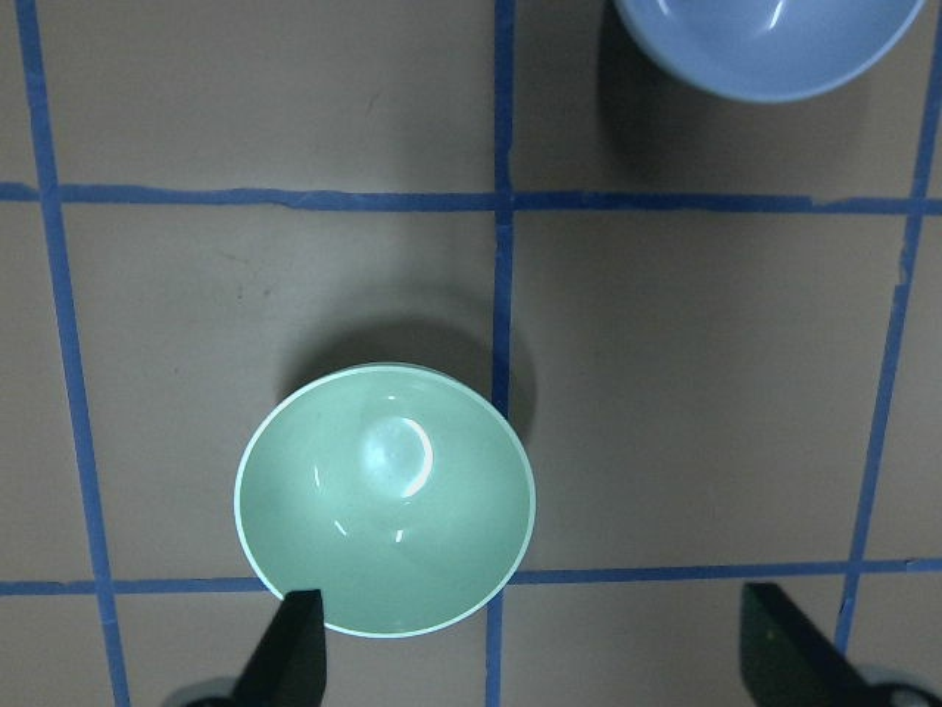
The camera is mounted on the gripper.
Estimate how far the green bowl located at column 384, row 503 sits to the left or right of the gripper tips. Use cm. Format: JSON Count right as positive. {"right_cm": -6.5}
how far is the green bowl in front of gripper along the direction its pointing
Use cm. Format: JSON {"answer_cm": 21.8}
